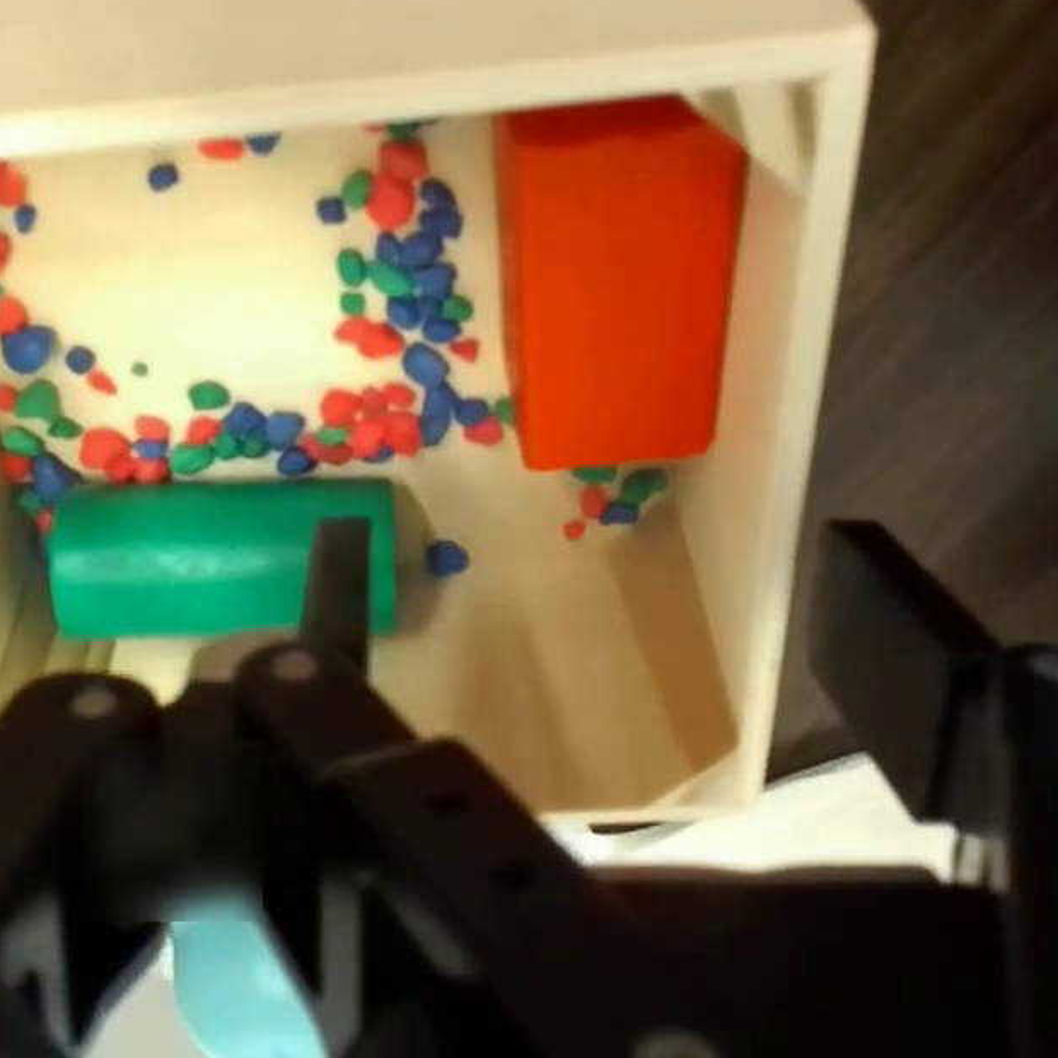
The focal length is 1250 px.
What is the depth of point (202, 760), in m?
0.116
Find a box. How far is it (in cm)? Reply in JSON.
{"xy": [284, 9], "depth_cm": 14.2}
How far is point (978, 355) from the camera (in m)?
0.218
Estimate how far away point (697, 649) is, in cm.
21.2
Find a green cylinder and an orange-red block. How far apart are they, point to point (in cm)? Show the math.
Green cylinder: at (156, 562), depth ~ 21.8 cm
Orange-red block: at (625, 282), depth ~ 17.2 cm
Gap in the image plane ~ 8.4 cm
Depth gap = 21.8 - 17.2 = 4.6 cm
Straight-line distance = sqrt(gap in the image plane**2 + depth gap**2) = sqrt(8.4**2 + 4.6**2) = 9.6 cm
